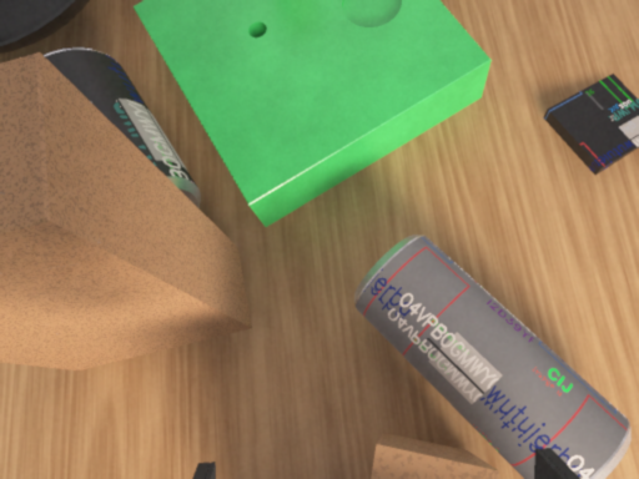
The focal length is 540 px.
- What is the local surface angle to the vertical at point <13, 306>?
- ~0°.
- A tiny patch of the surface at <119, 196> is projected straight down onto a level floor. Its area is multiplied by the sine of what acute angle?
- ~0°.
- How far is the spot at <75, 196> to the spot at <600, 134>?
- ~11 inches.
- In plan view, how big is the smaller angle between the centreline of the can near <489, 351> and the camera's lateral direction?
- ~47°.
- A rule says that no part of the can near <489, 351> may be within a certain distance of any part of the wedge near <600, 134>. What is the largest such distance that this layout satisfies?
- ~4 inches.
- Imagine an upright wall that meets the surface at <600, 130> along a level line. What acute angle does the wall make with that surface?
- ~79°.
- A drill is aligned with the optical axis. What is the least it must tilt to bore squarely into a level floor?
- ~19°.
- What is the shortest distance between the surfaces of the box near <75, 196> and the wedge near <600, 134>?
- ~8 inches.
